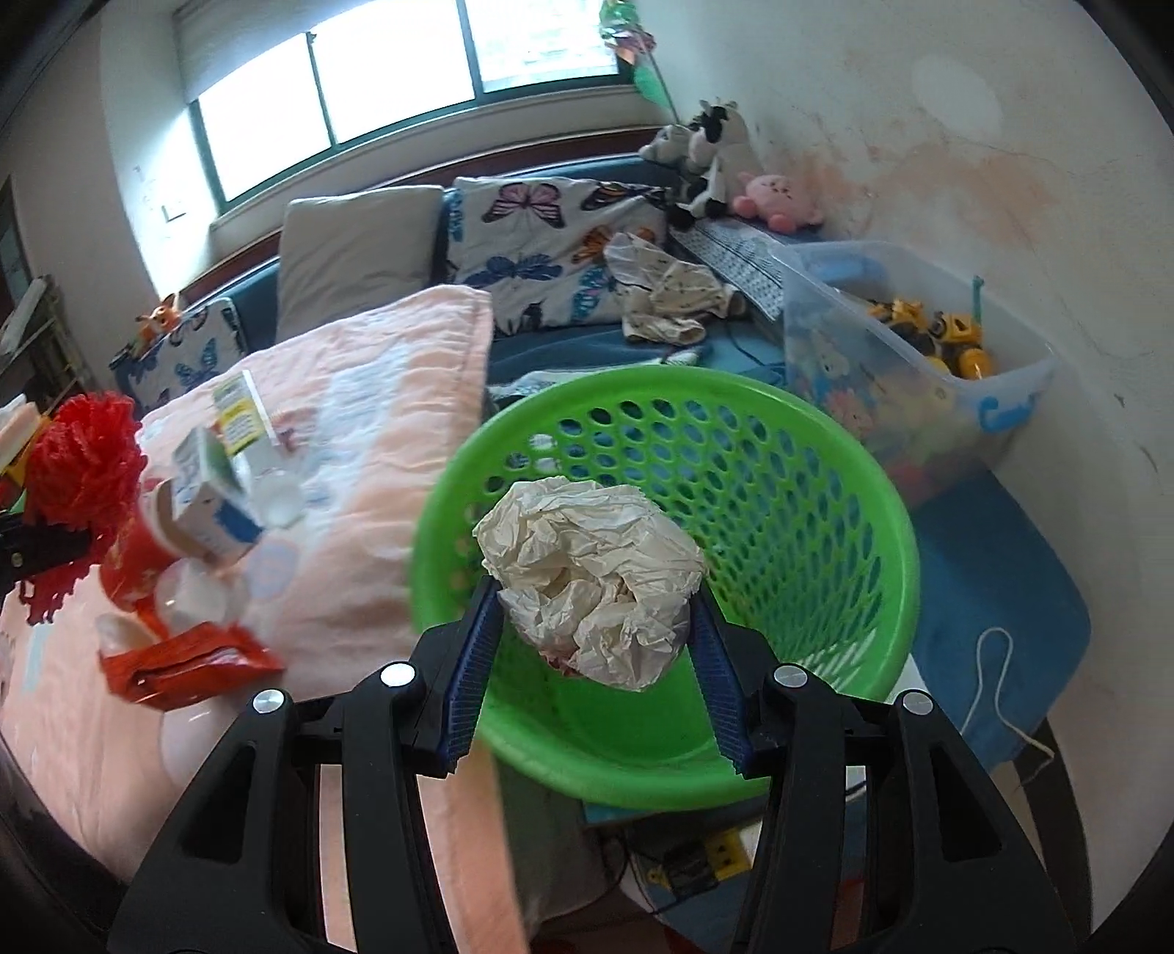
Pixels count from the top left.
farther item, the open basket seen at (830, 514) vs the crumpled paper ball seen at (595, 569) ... The open basket
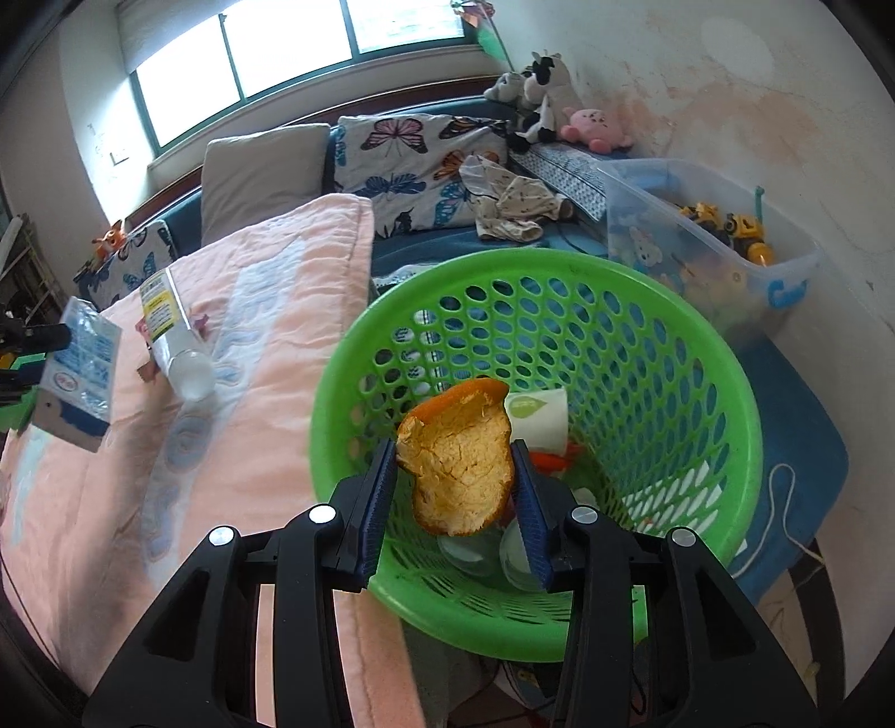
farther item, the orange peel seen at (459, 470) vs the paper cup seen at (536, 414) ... The paper cup
